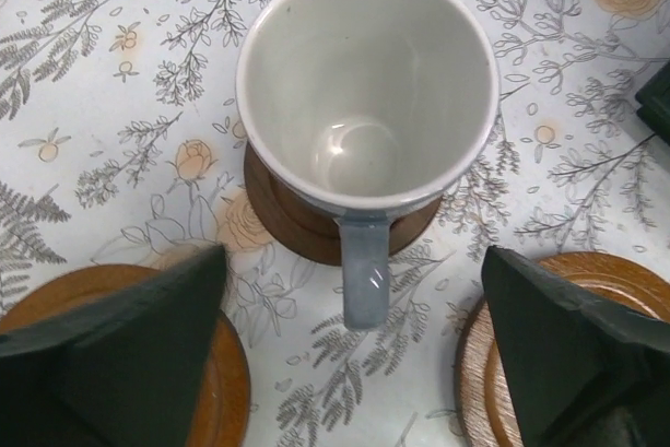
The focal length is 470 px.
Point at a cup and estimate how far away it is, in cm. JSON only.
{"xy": [367, 67], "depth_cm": 16.7}
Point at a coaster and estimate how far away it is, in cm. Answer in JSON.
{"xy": [609, 274], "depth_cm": 19.5}
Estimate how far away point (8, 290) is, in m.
0.20
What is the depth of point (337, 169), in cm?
20.1
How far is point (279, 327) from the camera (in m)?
0.20
